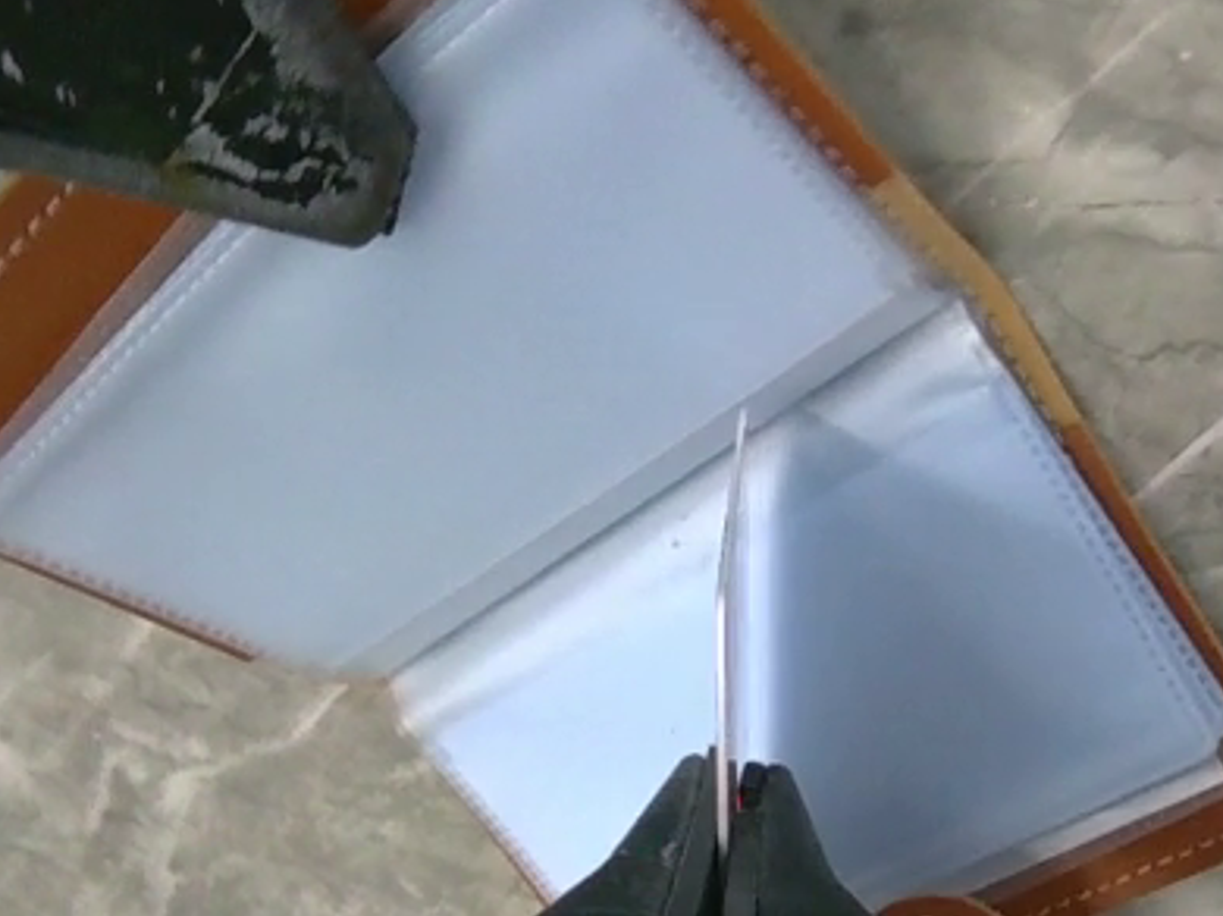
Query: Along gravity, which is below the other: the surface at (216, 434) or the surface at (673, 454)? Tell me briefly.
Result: It's the surface at (673, 454).
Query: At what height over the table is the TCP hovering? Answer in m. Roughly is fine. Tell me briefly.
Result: The drop is 0.04 meters.
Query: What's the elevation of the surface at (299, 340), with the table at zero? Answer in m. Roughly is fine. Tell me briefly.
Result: It's 0.04 meters up.
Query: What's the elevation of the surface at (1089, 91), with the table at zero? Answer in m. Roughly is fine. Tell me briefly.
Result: It's 0.00 meters up.
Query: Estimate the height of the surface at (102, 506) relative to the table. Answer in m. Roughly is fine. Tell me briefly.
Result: Its height is 0.05 meters.
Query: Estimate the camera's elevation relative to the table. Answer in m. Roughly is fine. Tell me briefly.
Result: It's 0.17 meters up.
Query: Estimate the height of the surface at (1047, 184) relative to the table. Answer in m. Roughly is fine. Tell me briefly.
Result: It's 0.00 meters up.
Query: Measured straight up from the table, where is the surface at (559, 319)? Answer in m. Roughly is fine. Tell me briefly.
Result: Its height is 0.03 meters.
